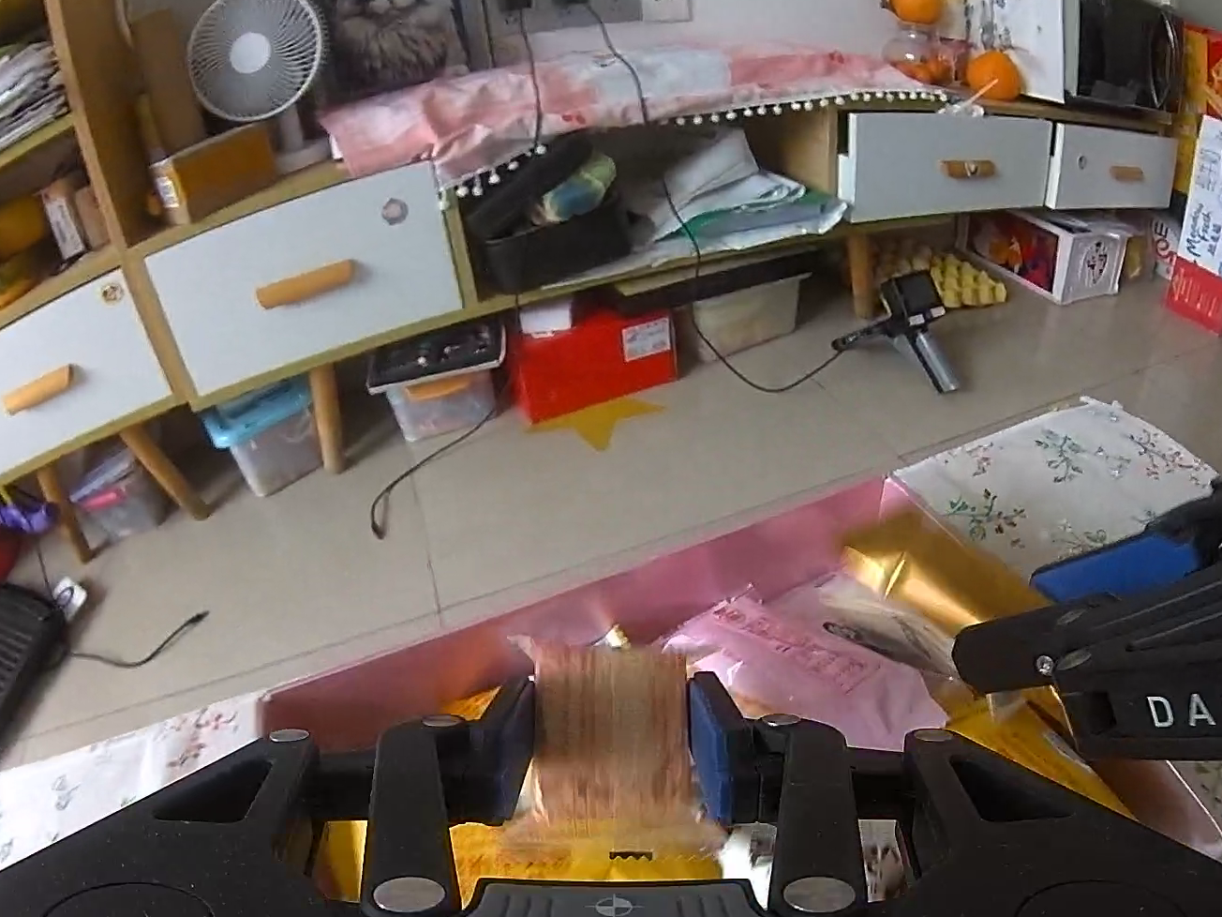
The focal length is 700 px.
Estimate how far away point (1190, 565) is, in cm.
12.9
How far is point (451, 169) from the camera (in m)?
0.714
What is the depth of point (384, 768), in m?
0.085
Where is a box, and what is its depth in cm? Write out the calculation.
Position in the image: (607, 357)
Opposite edges: (513, 383), (672, 336)
Size in the image = sqrt((672 - 513)^2 + (383 - 336)^2) = 166 px
Physical size ≈ 23.3 cm
Depth = focal length * physical size / size in the image = 700 * 23.3 / 166 = 98.3 cm
